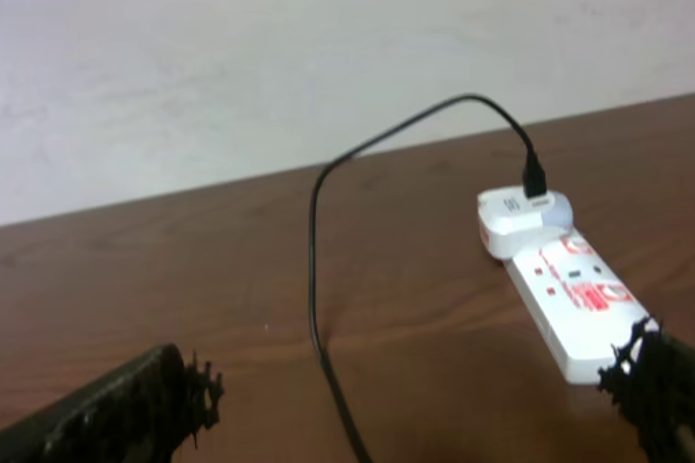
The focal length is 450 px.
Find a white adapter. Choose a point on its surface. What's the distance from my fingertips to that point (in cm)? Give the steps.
Where the fingertips would meet: at (398, 379), depth ≈ 9.5 cm
White adapter: at (523, 220), depth ≈ 33.5 cm
Forward = object depth − fingertip depth = 33.5 − 9.5 = 24.0 cm
Right of the fingertips ≈ 9.4 cm
Down from the fingertips ≈ -3.2 cm
Distance = √(forward² + right² + down²) = √(24.0² + 9.4² + (-3.2)²) = 26.0 cm
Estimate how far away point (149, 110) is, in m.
0.556
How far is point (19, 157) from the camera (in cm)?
56.8
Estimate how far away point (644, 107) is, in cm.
60.3
